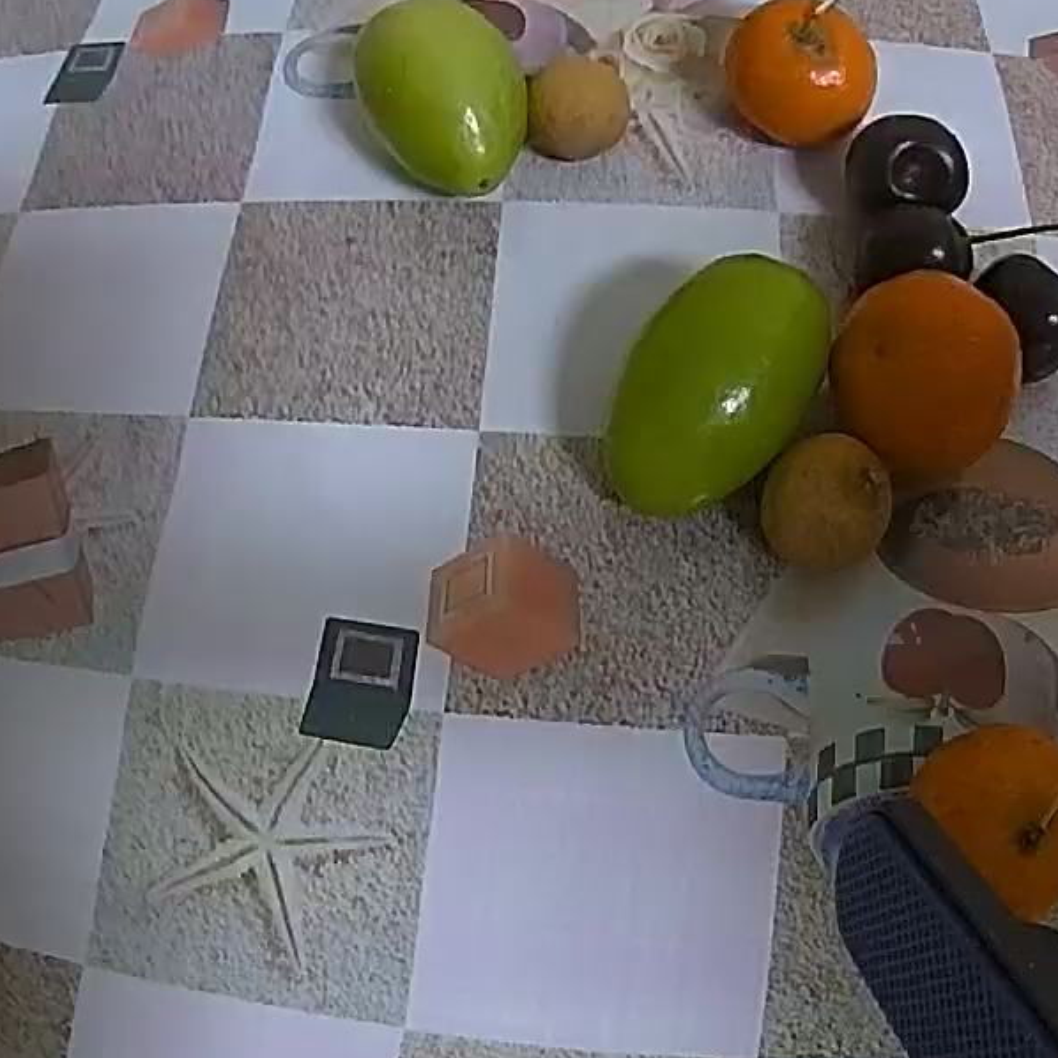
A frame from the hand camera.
> Suppose the picture is drawn on a screen starting at its top row. Which shows up first, the small brown fruit at column 579, row 110 or the large green fruit at column 715, row 390? Format: JSON
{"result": "the small brown fruit"}
> For an observer opposite the camera and looking at it, does the small orange at column 804, row 69 appear to the left of the small brown fruit at column 579, row 110? Format: JSON
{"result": "yes"}
> If this photo were flipped vertically, which side of the small brown fruit at column 579, row 110 would the small orange at column 804, row 69 appear on, right or left? Format: JSON
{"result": "right"}
> Using screen coordinates where y increases downward, is the dy needed to move a cursor from the large green fruit at column 715, row 390 to the small brown fruit at column 579, row 110 negative or positive? Format: JSON
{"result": "negative"}
